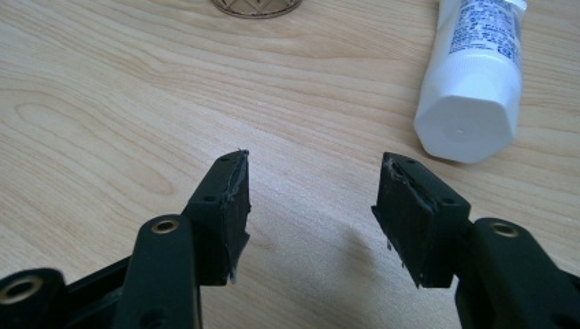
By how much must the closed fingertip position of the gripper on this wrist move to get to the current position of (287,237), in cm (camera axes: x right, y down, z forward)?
(-0.9, 2.3, 0.7)

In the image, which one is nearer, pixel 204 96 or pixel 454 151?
pixel 454 151

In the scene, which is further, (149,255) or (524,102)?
(524,102)

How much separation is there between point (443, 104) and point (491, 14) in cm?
6.8

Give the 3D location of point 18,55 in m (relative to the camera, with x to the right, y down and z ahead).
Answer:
(-0.163, -0.065, 0.177)

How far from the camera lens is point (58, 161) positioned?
13.8 cm

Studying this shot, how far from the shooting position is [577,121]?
0.509 feet

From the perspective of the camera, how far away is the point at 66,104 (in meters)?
0.157

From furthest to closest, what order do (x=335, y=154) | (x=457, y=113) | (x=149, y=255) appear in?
(x=335, y=154) > (x=457, y=113) > (x=149, y=255)

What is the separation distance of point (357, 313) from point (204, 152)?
0.094m

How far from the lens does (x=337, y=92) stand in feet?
0.537

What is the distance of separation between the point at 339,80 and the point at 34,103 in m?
0.165

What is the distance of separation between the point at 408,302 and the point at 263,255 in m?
0.056

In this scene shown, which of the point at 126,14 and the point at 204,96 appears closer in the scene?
the point at 204,96

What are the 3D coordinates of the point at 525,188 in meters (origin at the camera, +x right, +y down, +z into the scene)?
(0.107, 0.011, 0.133)

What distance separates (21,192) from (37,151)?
0.072 feet

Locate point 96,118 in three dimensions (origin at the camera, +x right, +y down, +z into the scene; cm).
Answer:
(-9.9, -2.3, 15.2)

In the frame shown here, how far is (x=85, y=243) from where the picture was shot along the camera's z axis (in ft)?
0.385

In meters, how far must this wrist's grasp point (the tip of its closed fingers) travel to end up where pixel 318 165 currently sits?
0.027

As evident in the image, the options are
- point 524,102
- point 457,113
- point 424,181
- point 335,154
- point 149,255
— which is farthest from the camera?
point 524,102

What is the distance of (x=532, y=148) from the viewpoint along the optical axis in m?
0.145

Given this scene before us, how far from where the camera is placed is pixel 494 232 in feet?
0.212

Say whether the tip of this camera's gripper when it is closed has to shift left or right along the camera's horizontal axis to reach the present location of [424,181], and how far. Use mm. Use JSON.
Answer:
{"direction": "right", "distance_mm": 27}

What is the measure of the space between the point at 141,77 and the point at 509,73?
179mm

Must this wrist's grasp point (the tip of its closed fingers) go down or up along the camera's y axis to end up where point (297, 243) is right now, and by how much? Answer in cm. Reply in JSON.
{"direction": "down", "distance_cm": 2.5}

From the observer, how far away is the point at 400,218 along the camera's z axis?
8.5 centimetres

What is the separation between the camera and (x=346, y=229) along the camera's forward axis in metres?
0.122
